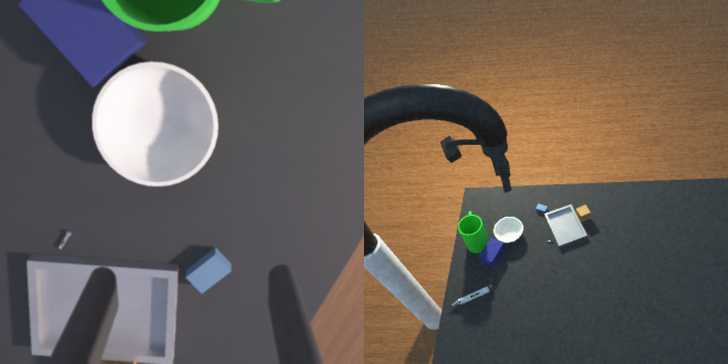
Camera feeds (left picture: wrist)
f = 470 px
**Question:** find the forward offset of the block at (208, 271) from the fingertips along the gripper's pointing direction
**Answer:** 18.6cm

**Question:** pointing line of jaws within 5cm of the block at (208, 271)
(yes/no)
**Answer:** no

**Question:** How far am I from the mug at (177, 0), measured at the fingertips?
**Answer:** 22.8cm

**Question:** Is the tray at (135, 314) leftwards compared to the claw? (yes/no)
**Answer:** yes

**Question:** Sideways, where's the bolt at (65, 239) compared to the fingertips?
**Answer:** 11.6cm to the left

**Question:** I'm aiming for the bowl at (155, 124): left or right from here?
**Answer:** left

